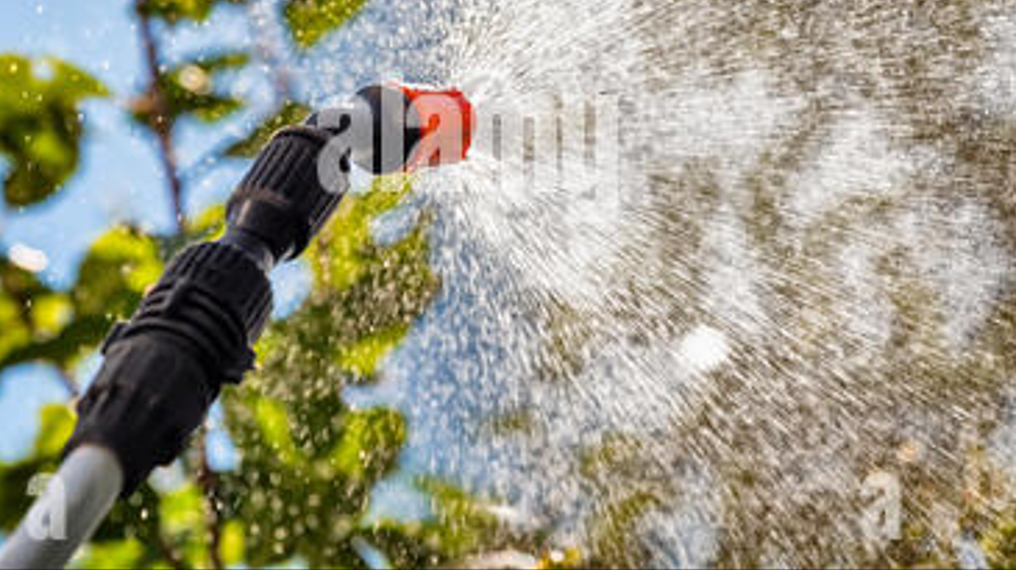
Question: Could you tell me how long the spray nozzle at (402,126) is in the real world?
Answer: About 48 millimeters.

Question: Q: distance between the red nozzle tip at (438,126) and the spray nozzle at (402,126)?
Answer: About 25 millimeters.

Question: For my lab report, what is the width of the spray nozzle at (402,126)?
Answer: About 25 millimeters.

